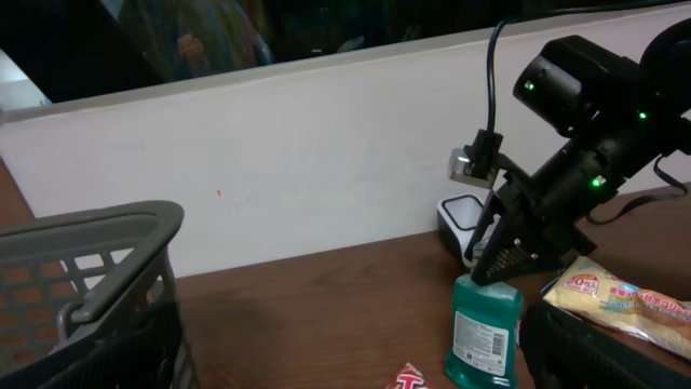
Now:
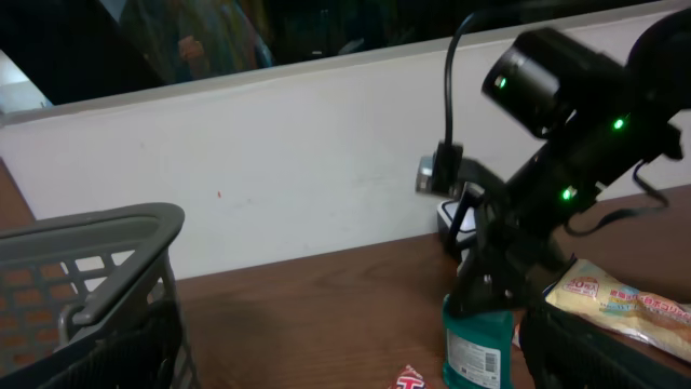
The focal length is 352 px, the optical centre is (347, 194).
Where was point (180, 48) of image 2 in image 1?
[180, 45]
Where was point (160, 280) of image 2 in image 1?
[159, 278]
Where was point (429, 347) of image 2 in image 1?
[429, 345]
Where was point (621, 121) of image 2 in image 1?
moved
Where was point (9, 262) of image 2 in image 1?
[8, 260]
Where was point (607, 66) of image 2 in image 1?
moved
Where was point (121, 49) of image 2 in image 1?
[120, 46]
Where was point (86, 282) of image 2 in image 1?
[86, 280]
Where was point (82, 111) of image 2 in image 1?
[81, 109]
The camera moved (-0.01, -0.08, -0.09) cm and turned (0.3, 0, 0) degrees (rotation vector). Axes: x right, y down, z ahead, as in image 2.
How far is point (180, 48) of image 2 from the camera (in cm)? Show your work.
Match in image 1: (180, 45)
Lens distortion: small
Corrected for the turn = (180, 45) rotated by (-0.3, 0, 0) degrees = (180, 47)
Shift in y = 47 − 48 = -1 px, too small to triangulate
Depth ≈ 65.5 cm
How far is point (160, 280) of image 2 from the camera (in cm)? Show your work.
Match in image 1: (159, 278)
Lens distortion: small
Corrected for the turn = (159, 278) rotated by (-0.3, 0, 0) degrees = (159, 280)
Shift in x = 159 − 160 = -1 px, too small to triangulate
Depth ≈ 27.5 cm
